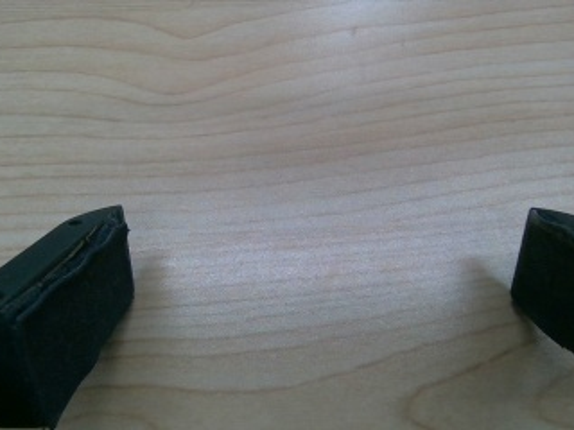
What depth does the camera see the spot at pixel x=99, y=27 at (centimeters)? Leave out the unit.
14.2
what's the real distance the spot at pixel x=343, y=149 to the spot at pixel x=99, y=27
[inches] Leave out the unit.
4.0
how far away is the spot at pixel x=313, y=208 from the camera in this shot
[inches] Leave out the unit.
4.4
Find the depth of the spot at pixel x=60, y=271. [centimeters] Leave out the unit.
6.4
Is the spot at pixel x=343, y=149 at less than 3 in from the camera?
No
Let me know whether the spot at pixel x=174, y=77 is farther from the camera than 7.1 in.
No
